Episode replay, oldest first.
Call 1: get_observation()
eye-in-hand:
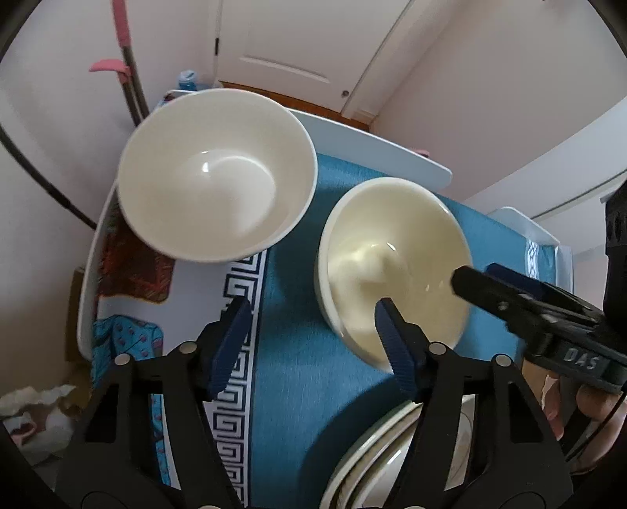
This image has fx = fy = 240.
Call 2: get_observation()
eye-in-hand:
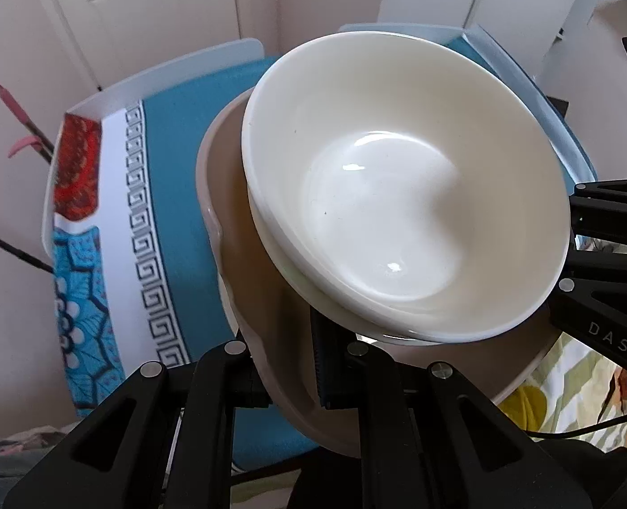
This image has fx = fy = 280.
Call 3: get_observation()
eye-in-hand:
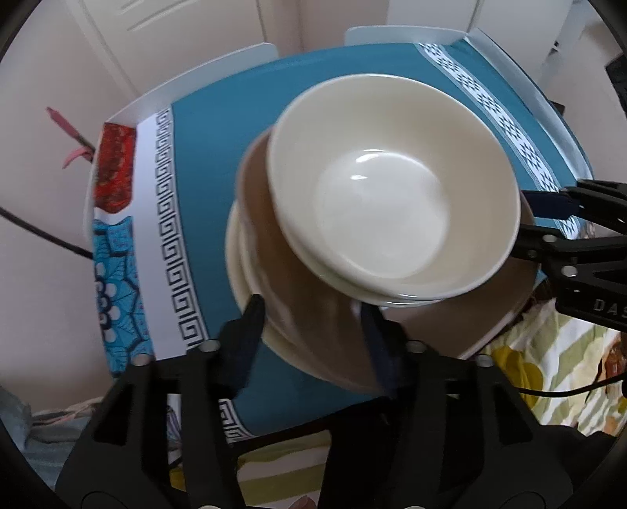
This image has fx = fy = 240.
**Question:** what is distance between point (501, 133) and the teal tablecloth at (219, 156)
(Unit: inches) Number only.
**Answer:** 16.5

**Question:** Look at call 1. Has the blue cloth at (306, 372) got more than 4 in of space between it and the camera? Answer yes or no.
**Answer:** Yes.

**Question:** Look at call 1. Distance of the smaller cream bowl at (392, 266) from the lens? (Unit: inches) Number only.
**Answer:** 6.9

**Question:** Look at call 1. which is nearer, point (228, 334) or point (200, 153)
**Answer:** point (228, 334)

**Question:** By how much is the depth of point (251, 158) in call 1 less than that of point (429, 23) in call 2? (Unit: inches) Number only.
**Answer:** 11.4

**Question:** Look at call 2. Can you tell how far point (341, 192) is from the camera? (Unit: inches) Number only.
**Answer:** 4.6

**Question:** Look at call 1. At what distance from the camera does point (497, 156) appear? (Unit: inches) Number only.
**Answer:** 16.4

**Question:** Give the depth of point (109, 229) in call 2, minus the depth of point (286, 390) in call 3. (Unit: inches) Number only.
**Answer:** 1.2

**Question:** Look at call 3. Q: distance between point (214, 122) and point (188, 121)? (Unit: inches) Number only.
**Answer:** 1.9

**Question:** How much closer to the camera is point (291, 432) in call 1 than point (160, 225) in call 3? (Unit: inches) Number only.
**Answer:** 4.0

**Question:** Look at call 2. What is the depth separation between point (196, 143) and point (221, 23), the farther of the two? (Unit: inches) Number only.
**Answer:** 23.0

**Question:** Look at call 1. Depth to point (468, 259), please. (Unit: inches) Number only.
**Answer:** 5.7

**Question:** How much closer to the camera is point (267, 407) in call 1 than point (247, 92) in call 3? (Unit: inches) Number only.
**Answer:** 6.2

